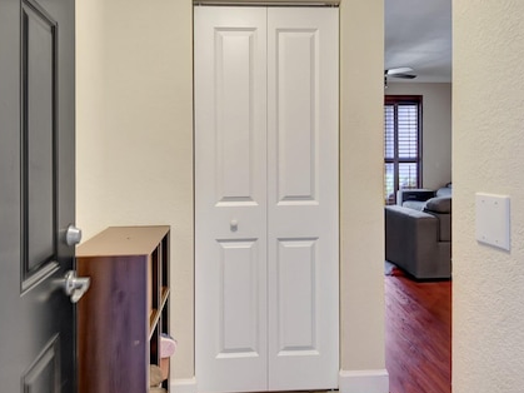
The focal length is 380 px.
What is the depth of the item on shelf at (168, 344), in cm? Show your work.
Endpoints: (165, 333), (165, 358)
Physical size ≈ 11.4 cm
Size in pixels = 358 - 333 = 25 px
Distance = focal length · physical size / size in pixels = 380 · 11.4 / 25 = 173.3 cm
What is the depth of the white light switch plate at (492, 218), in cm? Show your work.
Endpoints: (493, 194), (493, 247)
Physical size ≈ 11.3 cm
Size in pixels = 247 - 194 = 53 px
Distance = focal length · physical size / size in pixels = 380 · 11.3 / 53 = 81.0 cm
